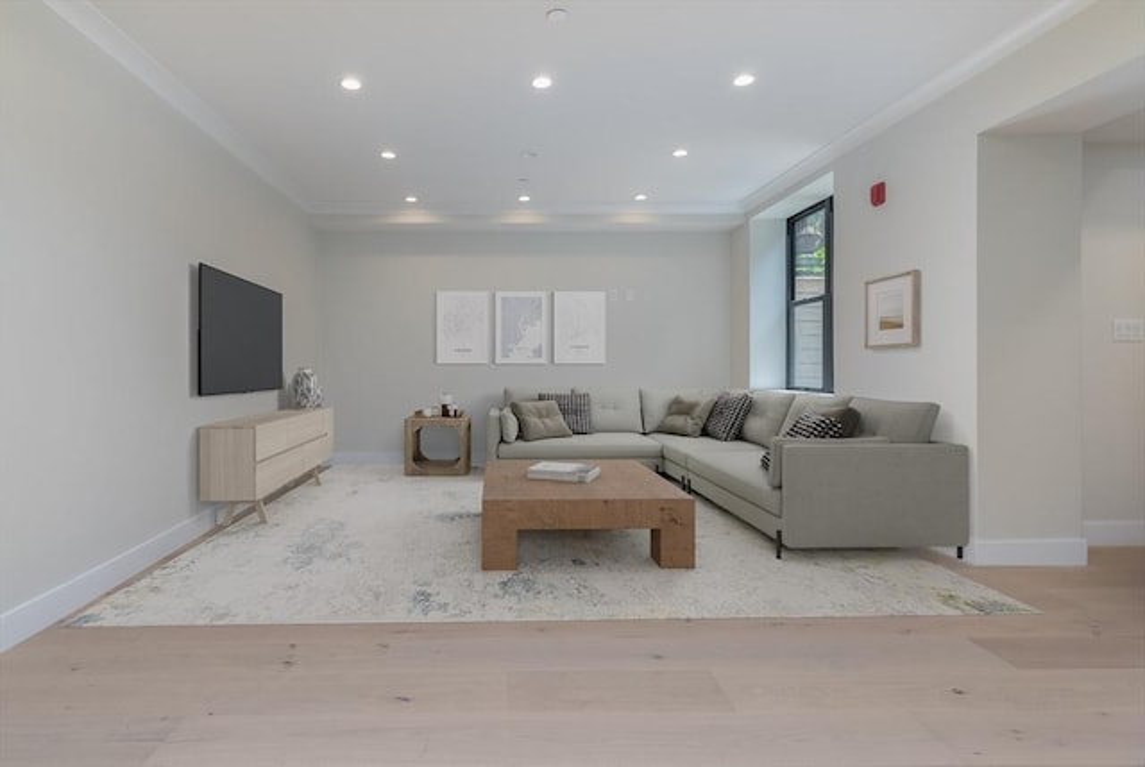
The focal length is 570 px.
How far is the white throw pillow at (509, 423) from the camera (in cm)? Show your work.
Edge pixels: (508, 406), (510, 443)
Real size ≈ 32.3 cm
Size in pixels = √((510 − 508)² + (443 − 406)²) = 37 px
Depth = focal length × real size / size in pixels = 570 × 32.3 / 37 = 497.6 cm
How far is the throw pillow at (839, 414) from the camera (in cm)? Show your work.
Edge pixels: (812, 412), (859, 412)
Real size ≈ 29.2 cm
Size in pixels = 859 − 812 = 47 px
Depth = focal length × real size / size in pixels = 570 × 29.2 / 47 = 354.1 cm
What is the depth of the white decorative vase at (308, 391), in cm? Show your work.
Edge pixels: (307, 367), (307, 409)
Real size ≈ 36.5 cm
Size in pixels = 409 − 367 = 42 px
Depth = focal length × real size / size in pixels = 570 × 36.5 / 42 = 495.4 cm
